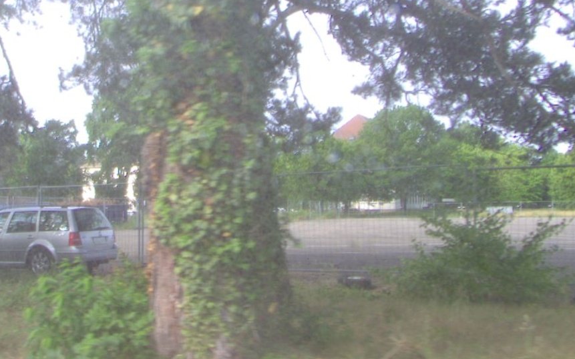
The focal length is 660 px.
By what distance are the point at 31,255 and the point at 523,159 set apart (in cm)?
972

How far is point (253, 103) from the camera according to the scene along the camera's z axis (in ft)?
13.2

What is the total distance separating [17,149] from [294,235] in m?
9.51

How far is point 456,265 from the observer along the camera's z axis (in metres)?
10.4

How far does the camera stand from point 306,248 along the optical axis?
4113 millimetres

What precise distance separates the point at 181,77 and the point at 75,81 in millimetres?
9320

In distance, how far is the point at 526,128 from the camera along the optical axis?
12244 millimetres

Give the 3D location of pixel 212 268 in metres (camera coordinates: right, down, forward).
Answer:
(-0.45, 0.51, 3.90)

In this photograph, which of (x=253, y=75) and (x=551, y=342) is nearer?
(x=253, y=75)

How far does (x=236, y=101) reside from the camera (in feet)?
13.0

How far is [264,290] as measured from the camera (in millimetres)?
4154

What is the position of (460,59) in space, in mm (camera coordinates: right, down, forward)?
(3148, -2166, 13447)

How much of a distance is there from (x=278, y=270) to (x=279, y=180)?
568mm

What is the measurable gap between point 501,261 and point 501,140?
14.4 ft

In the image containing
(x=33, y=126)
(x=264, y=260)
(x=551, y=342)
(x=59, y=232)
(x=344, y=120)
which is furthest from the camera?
(x=344, y=120)

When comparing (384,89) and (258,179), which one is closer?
(258,179)

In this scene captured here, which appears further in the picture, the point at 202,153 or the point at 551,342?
the point at 551,342

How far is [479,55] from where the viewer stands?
40.6ft

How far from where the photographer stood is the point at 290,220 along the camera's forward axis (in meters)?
4.21

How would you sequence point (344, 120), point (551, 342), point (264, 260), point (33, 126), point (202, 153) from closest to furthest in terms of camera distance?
point (202, 153)
point (264, 260)
point (551, 342)
point (33, 126)
point (344, 120)

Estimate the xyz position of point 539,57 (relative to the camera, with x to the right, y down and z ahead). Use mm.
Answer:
(3336, -1578, 9985)

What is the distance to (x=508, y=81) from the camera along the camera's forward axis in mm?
11115

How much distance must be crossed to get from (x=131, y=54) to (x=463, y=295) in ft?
21.7
